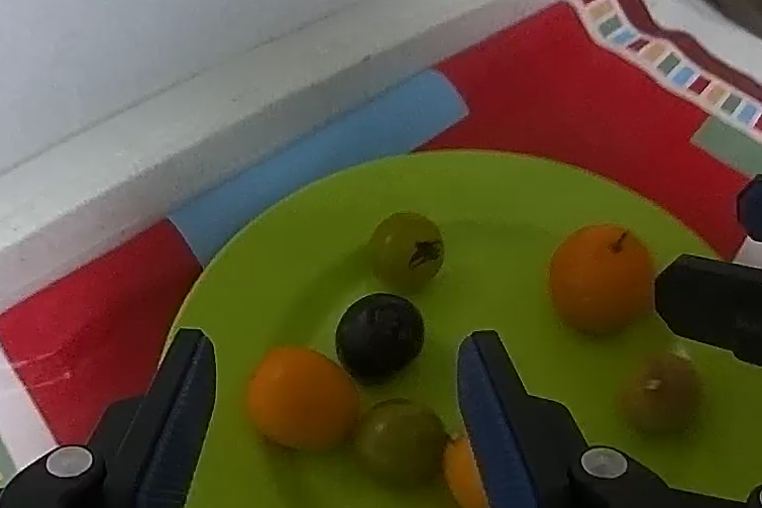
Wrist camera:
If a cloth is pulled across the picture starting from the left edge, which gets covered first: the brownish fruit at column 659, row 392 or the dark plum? the dark plum
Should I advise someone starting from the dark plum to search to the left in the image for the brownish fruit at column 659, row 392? no
